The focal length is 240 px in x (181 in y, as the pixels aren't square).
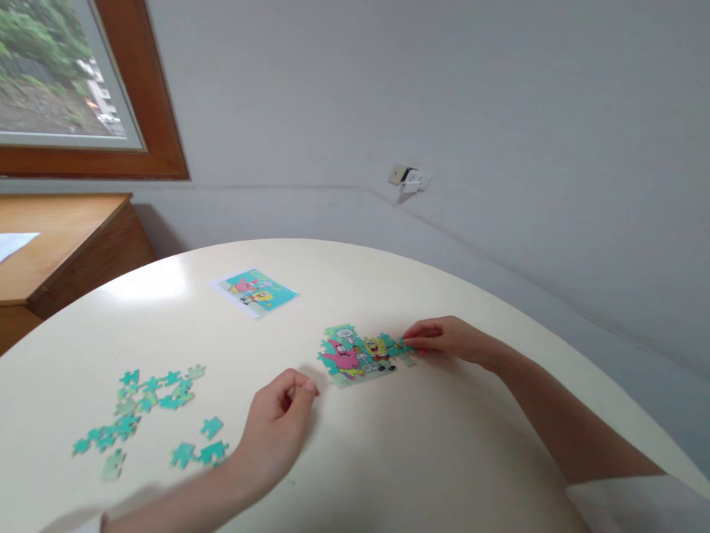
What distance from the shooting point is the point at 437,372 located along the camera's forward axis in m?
0.354

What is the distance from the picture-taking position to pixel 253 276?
0.429m

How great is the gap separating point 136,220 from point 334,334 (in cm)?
99.4

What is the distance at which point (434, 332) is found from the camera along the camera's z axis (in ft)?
1.228

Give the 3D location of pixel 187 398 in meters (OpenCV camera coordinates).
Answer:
(-0.181, 0.195, 0.219)

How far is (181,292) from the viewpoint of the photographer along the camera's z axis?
34.2 centimetres

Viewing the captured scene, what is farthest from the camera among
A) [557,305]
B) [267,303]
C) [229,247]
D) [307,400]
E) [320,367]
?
[557,305]

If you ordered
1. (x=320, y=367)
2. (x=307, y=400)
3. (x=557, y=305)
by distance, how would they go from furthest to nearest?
(x=557, y=305) → (x=320, y=367) → (x=307, y=400)

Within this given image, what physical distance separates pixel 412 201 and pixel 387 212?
121mm

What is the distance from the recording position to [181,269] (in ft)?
1.289

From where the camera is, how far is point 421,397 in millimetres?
316

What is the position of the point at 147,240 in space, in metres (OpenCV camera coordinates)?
(-0.913, -0.160, 0.854)

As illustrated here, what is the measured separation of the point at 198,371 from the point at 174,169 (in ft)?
3.390

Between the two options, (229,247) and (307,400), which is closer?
(307,400)

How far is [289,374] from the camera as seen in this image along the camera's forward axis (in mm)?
226

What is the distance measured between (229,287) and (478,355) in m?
0.375

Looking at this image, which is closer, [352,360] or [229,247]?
[352,360]

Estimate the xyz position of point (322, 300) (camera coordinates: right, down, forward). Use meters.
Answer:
(-0.058, 0.079, 0.411)

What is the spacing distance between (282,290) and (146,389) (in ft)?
0.853

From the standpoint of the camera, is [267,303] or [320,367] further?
[267,303]

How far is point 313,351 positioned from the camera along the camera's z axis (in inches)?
12.62

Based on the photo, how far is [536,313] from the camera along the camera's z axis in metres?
0.634

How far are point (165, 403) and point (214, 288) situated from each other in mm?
224
